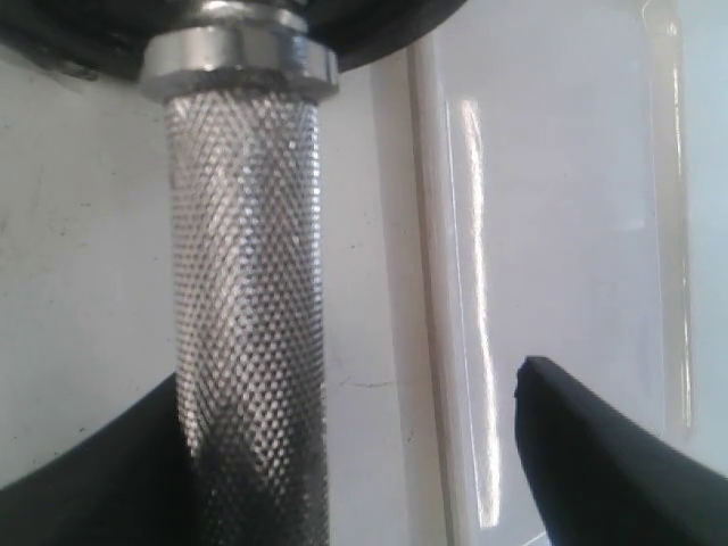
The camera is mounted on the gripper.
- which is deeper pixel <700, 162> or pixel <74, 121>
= pixel <700, 162>
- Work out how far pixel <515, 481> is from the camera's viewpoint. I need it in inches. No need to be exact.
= 8
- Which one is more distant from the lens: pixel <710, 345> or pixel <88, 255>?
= pixel <710, 345>
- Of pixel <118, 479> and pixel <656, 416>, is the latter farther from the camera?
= yes
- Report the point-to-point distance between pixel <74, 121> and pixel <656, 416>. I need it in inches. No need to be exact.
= 11
